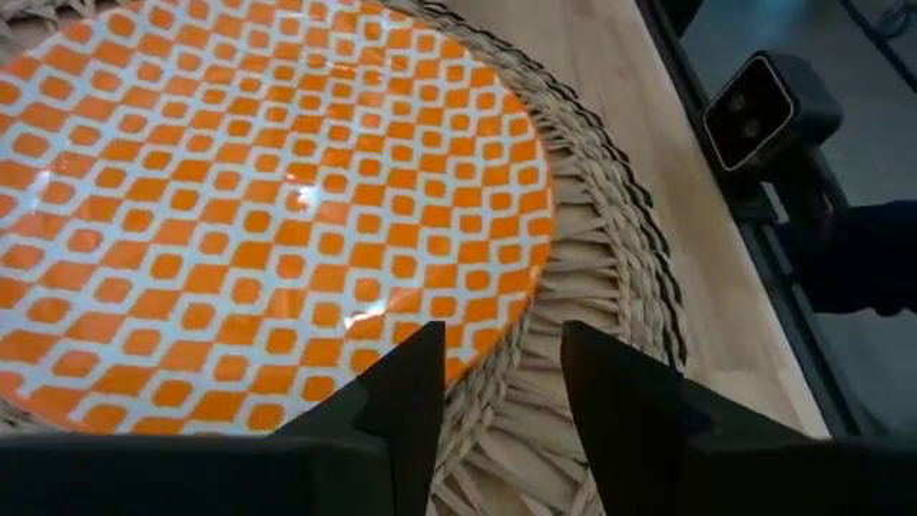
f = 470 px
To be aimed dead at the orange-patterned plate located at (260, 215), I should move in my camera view up.
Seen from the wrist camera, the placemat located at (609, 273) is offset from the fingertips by 5.3 cm to the right.
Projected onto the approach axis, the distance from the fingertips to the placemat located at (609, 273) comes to 9.1 cm.
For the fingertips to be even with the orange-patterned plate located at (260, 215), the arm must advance 7.5 cm.
